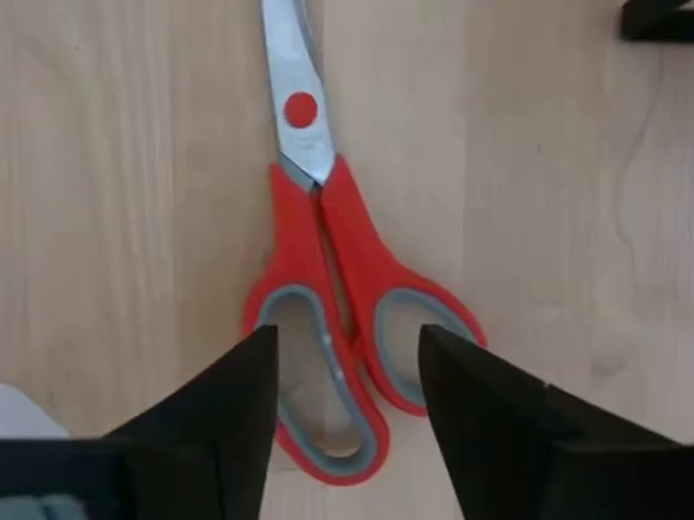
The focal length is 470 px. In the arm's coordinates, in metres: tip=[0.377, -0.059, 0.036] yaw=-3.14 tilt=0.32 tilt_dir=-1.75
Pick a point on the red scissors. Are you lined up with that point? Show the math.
Red scissors: at (330, 309)
Where the gripper would land: (331, 318)
Error right in the picture ≈ 0.000 m
Error up in the picture ≈ 0.002 m
Picture right, in the arm's axes = (cos(yaw), sin(yaw)) = (cos(-3.14), sin(-3.14)) = (-1.000, -0.002)
Picture up, in the arm's axes = (-sin(yaw), cos(yaw)) = (0.002, -1.000)
Move = error right × picture right + error up × picture up = 0.000 × (-1.000, -0.002) + 0.002 × (0.002, -1.000) = (0.000, -0.002) m
Target = tip + move = (0.377, -0.059) + (0.000, -0.002) = (0.377, -0.061) m
Distance to move = √(0.000² + (-0.002)²) = 0.002 m
Lined up (within 0.02 m)? 0.002 < 0.02, so yes
